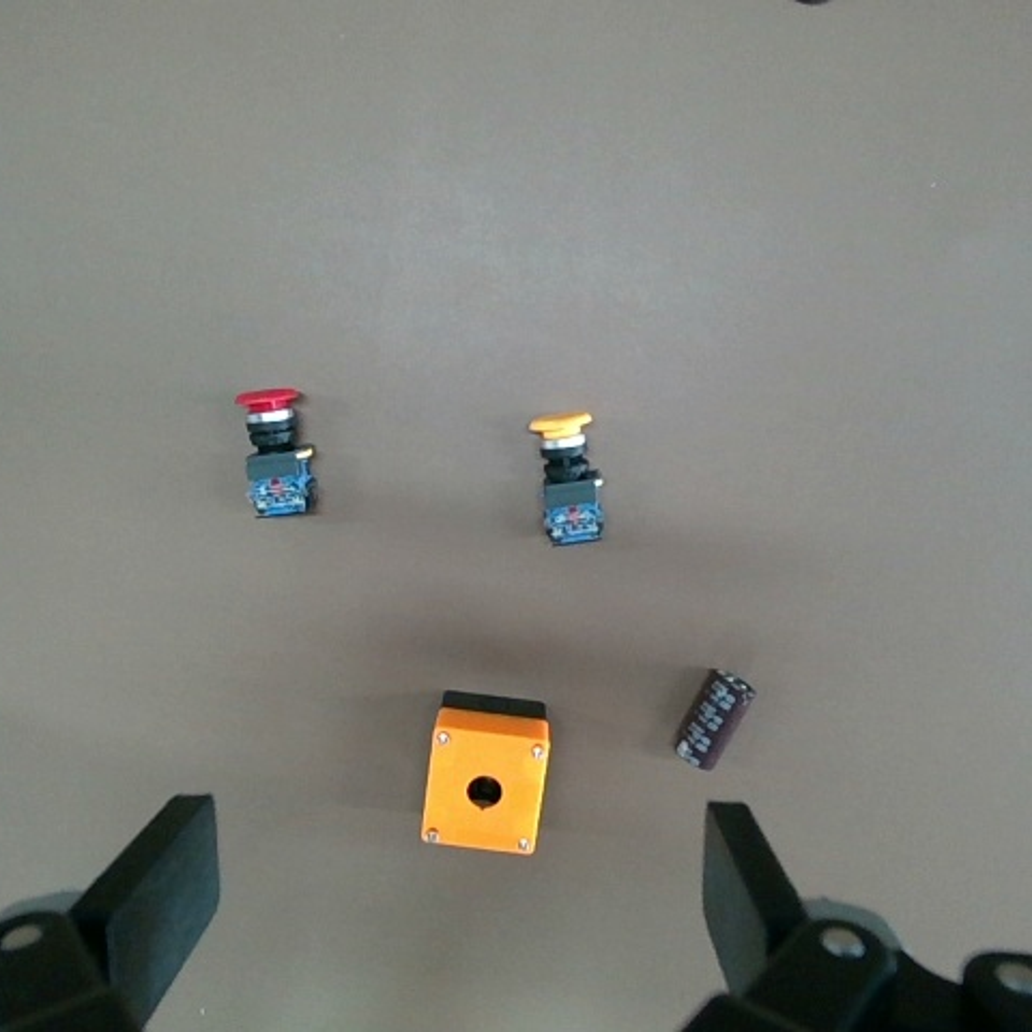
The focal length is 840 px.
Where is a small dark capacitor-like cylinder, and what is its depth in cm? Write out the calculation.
Position in the image: (725, 697)
Opposite edges: (687, 762), (737, 675)
Span in the image = sqrt((737 - 687)^2 + (762 - 675)^2) = 100 px
Actual span: about 6.7 cm
Depth = focal length * actual span / span in the image = 840 * 6.7 / 100 = 56.3 cm
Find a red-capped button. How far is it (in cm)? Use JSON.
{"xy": [271, 398], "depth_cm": 50.6}
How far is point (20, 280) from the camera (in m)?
0.52
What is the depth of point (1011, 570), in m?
0.55
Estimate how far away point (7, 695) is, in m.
0.57
